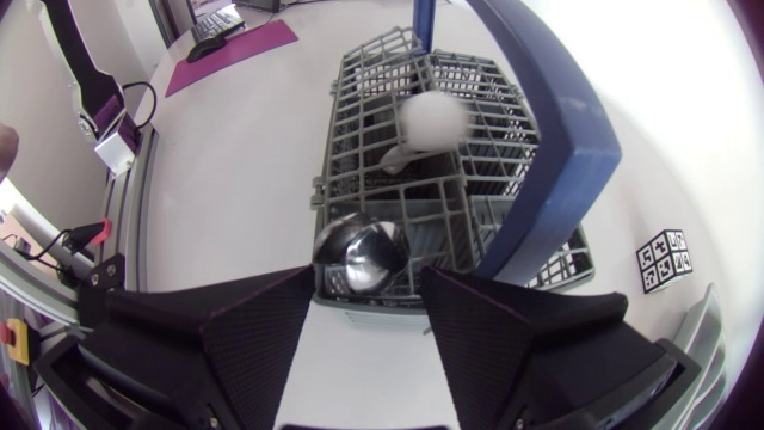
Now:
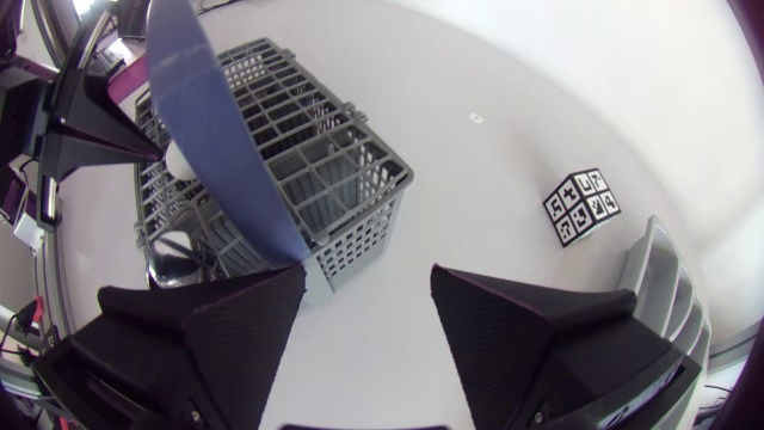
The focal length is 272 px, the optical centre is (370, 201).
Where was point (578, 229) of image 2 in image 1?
[660, 279]
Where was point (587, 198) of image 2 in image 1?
[673, 253]
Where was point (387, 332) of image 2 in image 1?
hidden
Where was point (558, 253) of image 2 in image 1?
[639, 298]
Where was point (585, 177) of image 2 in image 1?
[673, 235]
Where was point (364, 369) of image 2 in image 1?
hidden
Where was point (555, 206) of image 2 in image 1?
[646, 256]
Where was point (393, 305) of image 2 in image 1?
hidden
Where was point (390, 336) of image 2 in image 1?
hidden
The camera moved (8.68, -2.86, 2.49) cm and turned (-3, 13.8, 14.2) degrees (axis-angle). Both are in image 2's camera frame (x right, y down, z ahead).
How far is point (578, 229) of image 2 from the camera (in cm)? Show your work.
In image 1: (660, 279)
Lens distortion: too large to triangulate
Depth ~ 22.0 cm
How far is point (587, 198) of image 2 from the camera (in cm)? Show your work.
In image 1: (673, 253)
Lens distortion: too large to triangulate
Depth ~ 20.7 cm
